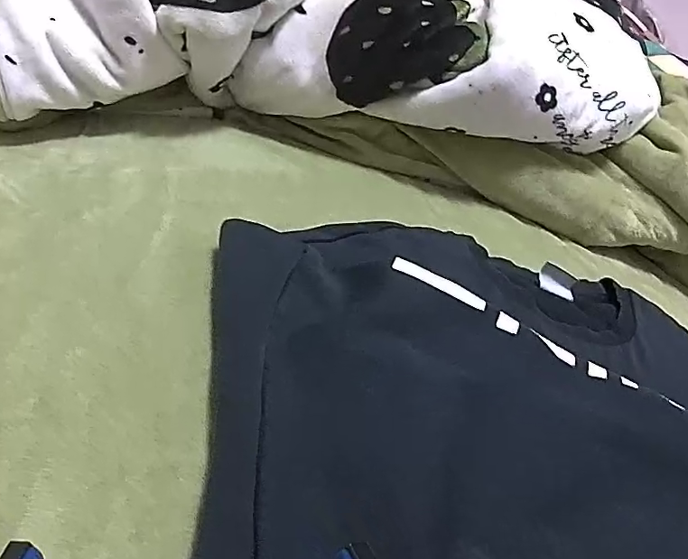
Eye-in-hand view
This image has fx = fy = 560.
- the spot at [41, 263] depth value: 273 mm
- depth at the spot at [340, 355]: 249 mm
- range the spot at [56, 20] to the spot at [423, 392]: 400 mm
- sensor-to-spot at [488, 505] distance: 210 mm
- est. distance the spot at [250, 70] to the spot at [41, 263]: 298 mm
